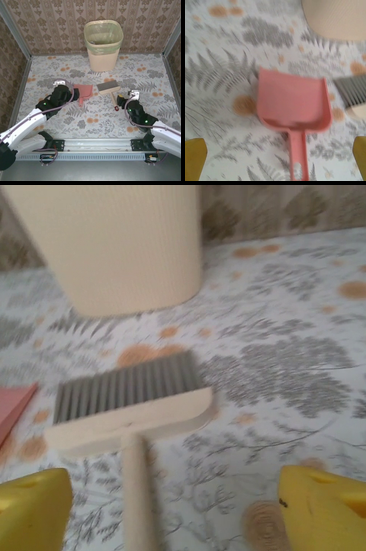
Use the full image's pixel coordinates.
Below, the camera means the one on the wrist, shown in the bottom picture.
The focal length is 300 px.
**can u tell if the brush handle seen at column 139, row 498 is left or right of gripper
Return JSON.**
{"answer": "left"}

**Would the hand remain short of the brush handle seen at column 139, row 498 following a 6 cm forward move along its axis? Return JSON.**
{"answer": true}

